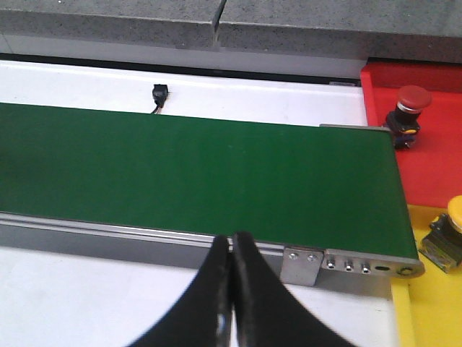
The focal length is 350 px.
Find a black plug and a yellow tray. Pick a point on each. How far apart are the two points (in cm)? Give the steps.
Black plug: at (161, 90), depth ≈ 53.2 cm
Yellow tray: at (427, 300), depth ≈ 33.5 cm
Offset across the image ≈ 37.2 cm
Depth offset = 53.2 − 33.5 = 19.7 cm
Total distance = √(offset across the image² + depth offset²) = √(37.2² + 19.7²) = 42.1 cm
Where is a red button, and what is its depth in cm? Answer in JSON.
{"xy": [413, 97], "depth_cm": 40.7}
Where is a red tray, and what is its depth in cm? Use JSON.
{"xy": [430, 166], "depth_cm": 43.7}
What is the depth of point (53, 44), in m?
0.585
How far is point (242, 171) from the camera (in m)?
0.355
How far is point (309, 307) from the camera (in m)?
0.334
